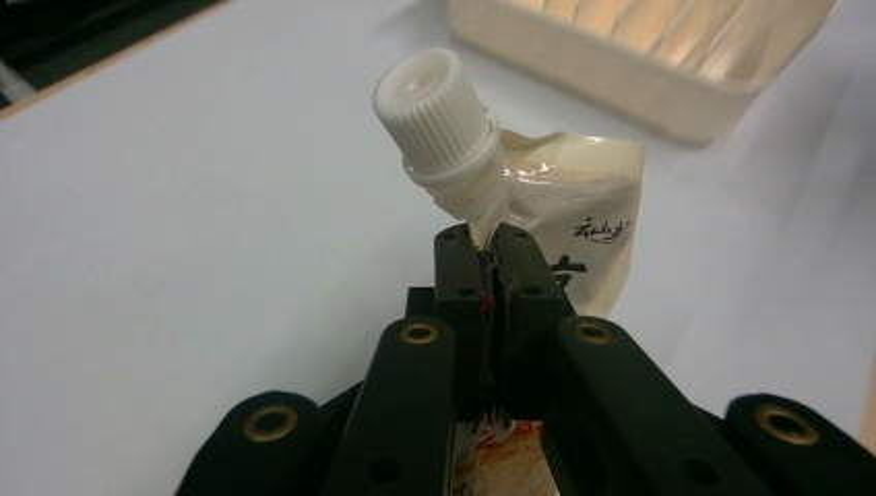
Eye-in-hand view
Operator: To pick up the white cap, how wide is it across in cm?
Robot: 2.2cm
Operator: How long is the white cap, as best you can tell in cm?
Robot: 4.2cm
